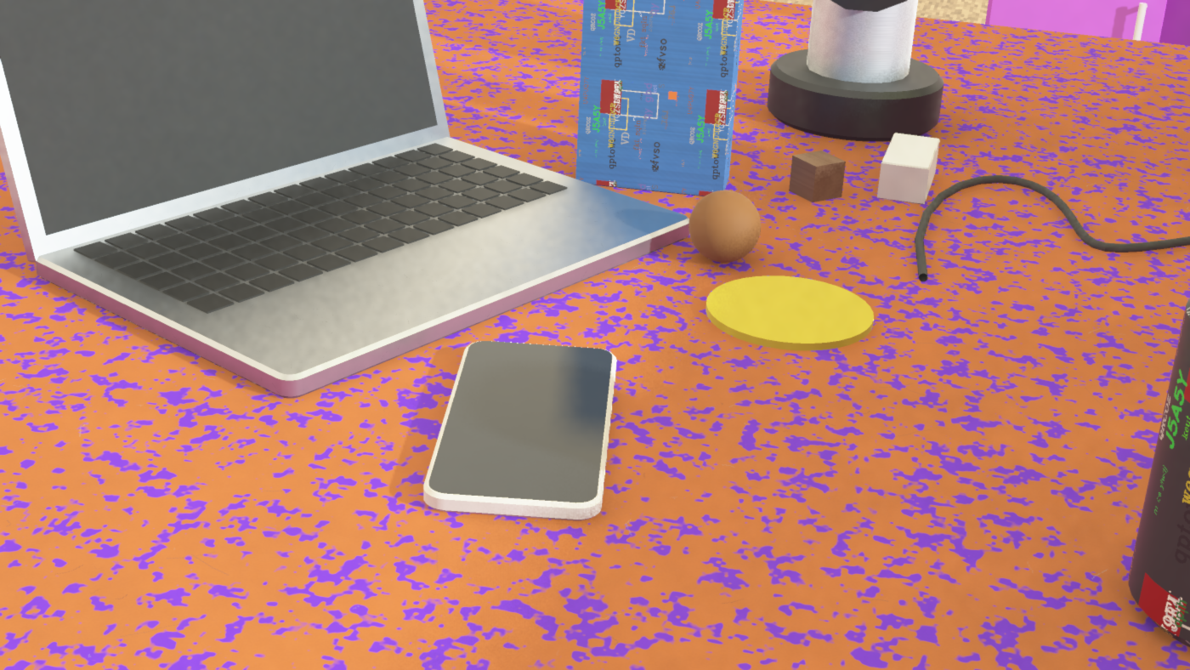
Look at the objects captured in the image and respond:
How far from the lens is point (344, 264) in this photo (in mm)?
862

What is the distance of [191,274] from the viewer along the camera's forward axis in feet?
2.76

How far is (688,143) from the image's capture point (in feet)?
3.30

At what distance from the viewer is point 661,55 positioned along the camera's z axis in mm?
988

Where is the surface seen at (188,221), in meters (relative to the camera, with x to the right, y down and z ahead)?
(-0.222, -0.062, 0.907)

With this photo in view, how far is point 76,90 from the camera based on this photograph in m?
0.87

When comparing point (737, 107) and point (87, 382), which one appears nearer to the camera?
point (87, 382)

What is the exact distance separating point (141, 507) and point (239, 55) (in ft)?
1.20

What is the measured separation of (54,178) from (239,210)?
0.10m

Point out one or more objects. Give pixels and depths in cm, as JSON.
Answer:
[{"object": "laptop", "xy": [280, 183], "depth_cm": 96.8}]

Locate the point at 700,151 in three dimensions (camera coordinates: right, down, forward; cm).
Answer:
(6.4, -11.1, 100.8)

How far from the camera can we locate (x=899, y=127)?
1133 millimetres

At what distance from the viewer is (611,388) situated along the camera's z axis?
757 millimetres

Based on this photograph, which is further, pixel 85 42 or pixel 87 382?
pixel 85 42

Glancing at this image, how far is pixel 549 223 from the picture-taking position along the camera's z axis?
933mm

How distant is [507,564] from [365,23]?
0.48 metres

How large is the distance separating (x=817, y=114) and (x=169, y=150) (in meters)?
0.45

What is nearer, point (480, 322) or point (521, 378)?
point (521, 378)
